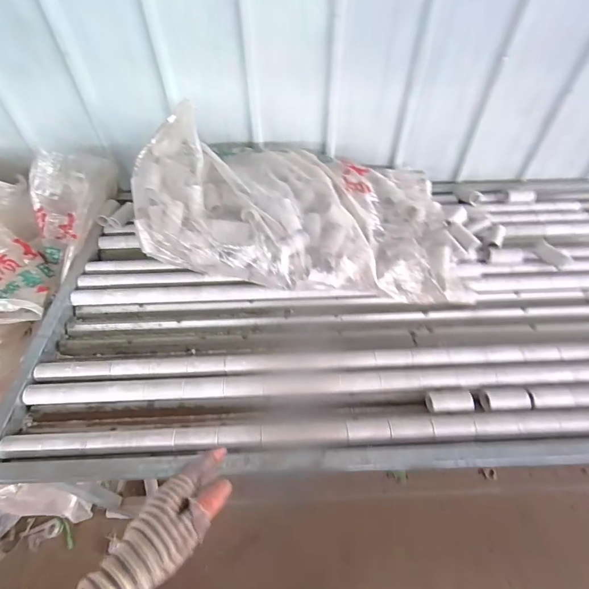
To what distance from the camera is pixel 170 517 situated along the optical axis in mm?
334

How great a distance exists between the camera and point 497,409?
2.305ft

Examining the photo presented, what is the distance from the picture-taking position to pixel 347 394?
2.405 ft

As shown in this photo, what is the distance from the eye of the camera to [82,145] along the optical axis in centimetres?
100.9

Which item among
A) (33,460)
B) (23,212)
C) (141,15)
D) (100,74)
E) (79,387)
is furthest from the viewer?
(23,212)

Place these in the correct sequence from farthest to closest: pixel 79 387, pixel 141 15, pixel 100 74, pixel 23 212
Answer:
1. pixel 23 212
2. pixel 100 74
3. pixel 141 15
4. pixel 79 387

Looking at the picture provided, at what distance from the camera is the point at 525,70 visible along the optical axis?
91.2 cm

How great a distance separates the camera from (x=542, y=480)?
3.945 feet

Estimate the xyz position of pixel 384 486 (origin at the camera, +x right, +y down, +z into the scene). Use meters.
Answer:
(0.318, 0.677, 1.235)

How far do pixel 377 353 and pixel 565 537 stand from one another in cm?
104.8

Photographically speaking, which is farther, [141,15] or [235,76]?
[235,76]

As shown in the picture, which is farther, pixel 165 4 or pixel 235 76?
pixel 235 76

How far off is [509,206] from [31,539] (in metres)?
1.799

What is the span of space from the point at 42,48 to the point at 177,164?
420 millimetres

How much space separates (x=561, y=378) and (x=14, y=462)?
3.536ft

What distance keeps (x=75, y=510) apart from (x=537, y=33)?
1651 mm

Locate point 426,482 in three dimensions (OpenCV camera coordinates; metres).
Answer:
(0.467, 0.667, 1.242)

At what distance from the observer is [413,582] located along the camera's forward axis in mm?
1165

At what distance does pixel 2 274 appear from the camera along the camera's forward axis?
883mm

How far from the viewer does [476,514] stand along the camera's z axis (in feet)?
3.935

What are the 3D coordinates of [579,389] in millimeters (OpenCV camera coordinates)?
(574, 191, 705)

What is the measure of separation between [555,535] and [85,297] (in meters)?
1.612
